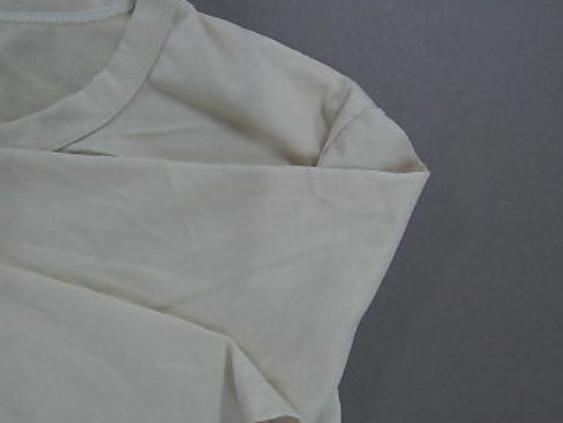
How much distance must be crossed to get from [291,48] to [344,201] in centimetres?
7.3

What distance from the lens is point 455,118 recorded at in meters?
0.334

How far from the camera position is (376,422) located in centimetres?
30.6

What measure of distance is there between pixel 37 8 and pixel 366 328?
0.627ft

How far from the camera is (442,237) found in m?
0.324

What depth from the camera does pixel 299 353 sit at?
0.296 meters

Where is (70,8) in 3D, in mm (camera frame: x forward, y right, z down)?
(309, -88, -85)

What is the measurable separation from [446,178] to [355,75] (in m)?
0.061

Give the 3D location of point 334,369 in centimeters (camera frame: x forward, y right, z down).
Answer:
(29.5, 2.1, 6.3)

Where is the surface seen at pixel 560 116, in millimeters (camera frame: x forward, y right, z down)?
(343, 129, -44)

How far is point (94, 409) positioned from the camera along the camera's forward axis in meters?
0.285

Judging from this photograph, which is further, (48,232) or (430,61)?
(430,61)

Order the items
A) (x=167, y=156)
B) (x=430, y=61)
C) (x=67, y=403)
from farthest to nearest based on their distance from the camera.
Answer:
(x=430, y=61) → (x=167, y=156) → (x=67, y=403)

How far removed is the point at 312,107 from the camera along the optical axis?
1.059 ft

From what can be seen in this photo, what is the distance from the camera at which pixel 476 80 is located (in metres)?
0.339

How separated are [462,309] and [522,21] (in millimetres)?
139

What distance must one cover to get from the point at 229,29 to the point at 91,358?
150mm

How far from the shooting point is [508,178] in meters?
0.333

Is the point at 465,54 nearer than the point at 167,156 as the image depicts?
No

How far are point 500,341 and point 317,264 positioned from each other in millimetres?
89

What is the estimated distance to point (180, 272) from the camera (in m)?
0.299

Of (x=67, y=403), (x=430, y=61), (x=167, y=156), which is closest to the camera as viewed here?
(x=67, y=403)

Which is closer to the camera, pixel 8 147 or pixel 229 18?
pixel 8 147
